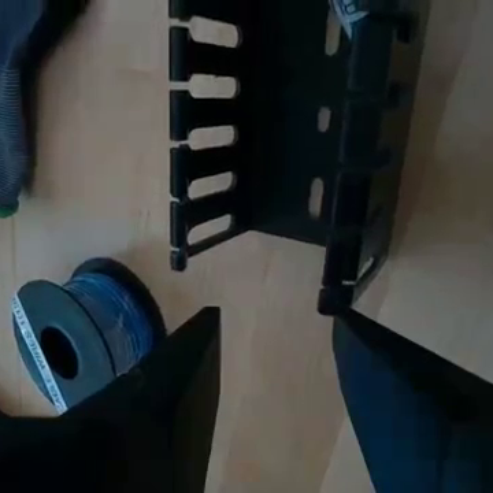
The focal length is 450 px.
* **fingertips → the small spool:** 11.1 cm.
